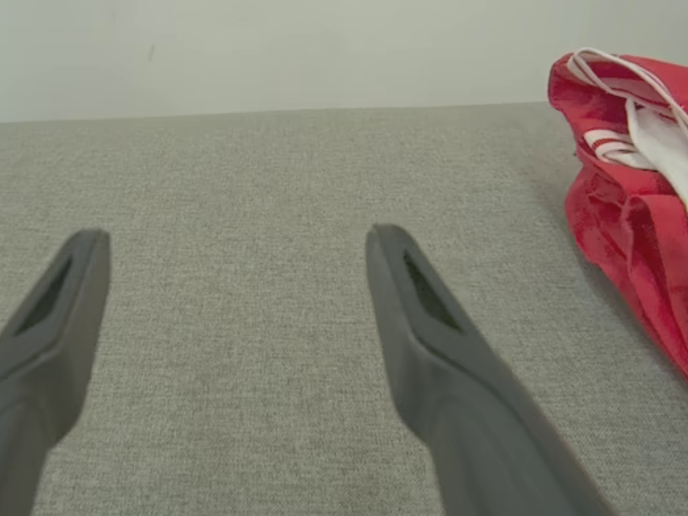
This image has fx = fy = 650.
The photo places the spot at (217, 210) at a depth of 0.331 meters.
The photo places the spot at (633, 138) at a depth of 0.271 meters.
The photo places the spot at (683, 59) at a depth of 0.657 meters.
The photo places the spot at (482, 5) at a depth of 0.612 meters.
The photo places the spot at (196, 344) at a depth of 0.251 meters.
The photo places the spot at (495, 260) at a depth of 0.303 meters.
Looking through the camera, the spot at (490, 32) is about 0.627 meters away.
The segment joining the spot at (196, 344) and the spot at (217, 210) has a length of 0.099 meters.
